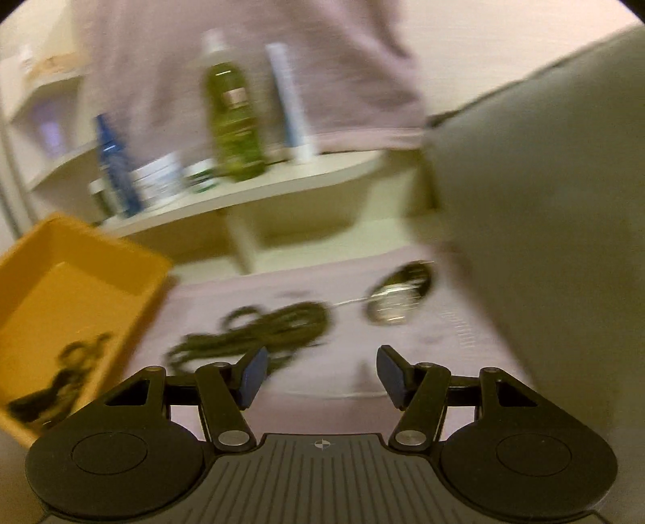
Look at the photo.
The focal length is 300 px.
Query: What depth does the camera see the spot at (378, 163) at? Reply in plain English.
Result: The z-distance from the camera to the spot at (378, 163) is 0.285 metres.
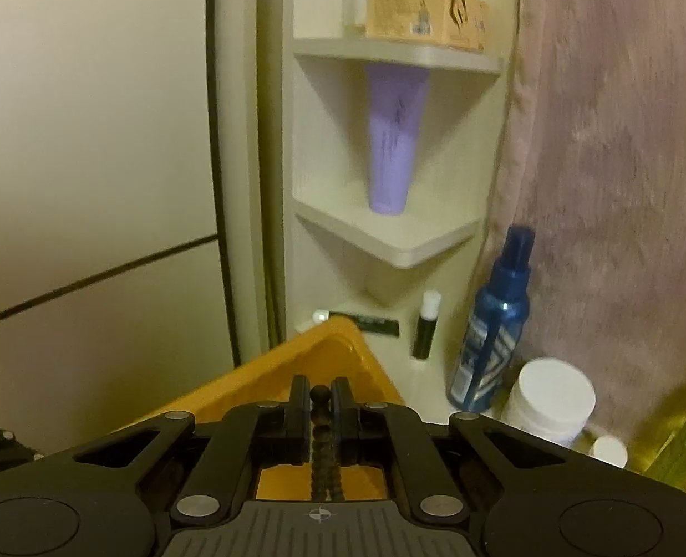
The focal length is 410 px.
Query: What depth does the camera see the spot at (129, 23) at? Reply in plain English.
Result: The z-distance from the camera to the spot at (129, 23) is 0.332 metres.
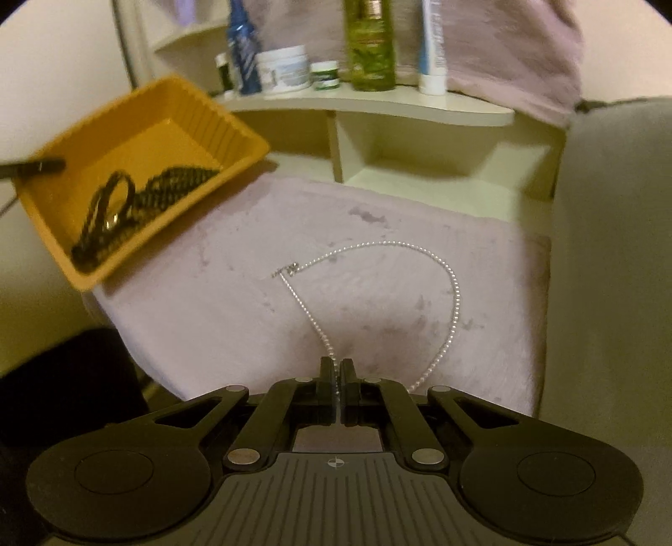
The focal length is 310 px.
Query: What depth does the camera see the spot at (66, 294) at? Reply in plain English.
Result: The z-distance from the camera to the spot at (66, 294) is 0.385 metres.
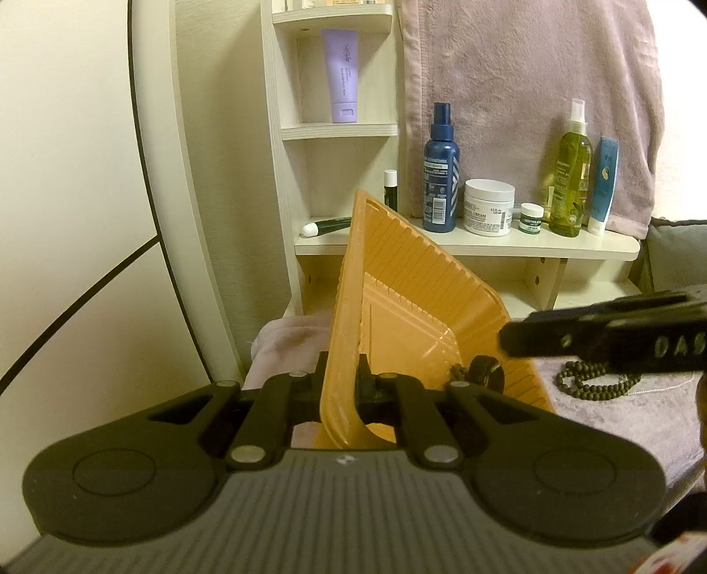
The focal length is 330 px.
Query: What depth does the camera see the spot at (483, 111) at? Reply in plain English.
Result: The z-distance from the camera to the spot at (483, 111) is 0.336 metres.
